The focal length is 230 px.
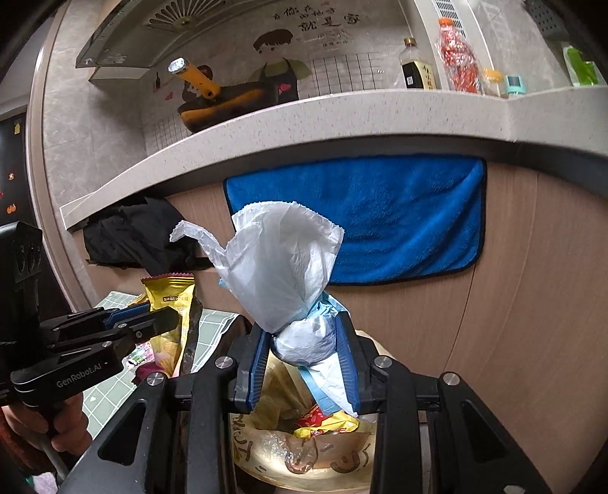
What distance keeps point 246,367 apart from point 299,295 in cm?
4.1

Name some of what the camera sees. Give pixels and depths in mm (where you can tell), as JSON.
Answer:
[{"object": "wrapper", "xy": [171, 304], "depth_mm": 164}, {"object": "wad", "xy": [281, 266], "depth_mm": 98}, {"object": "bag", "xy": [304, 459]}]

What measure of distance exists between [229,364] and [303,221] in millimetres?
67

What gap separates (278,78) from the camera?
2.293ft

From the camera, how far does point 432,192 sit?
24.3cm

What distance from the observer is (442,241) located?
0.862 feet

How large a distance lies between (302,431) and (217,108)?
0.670 metres

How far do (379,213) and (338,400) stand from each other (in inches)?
9.00

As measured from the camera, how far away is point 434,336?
0.342m

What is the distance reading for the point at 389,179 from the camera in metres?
0.255

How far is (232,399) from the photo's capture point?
0.064 m

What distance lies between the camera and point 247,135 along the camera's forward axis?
26.4 centimetres

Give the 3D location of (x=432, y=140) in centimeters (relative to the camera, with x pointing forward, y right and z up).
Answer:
(22.3, 15.4, 13.9)

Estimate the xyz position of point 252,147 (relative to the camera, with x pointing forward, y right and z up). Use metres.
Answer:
(0.271, -0.064, 0.140)

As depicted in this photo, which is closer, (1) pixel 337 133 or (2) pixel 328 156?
(1) pixel 337 133

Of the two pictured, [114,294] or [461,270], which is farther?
[114,294]

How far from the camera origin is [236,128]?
26.3 cm

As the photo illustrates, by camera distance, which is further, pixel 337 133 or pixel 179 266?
pixel 179 266
